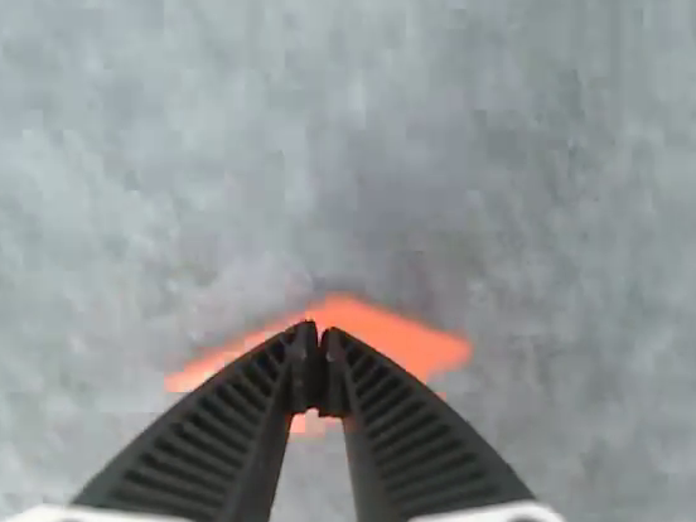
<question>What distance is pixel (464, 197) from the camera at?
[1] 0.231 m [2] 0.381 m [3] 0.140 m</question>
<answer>3</answer>
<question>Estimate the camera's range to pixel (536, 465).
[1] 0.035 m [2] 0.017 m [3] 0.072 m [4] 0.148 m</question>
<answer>4</answer>
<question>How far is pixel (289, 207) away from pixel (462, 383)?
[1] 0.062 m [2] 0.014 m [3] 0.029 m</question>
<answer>1</answer>
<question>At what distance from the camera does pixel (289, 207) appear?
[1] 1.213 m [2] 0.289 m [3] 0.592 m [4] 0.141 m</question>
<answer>4</answer>
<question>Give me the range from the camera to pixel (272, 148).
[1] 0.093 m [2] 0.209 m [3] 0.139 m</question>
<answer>3</answer>
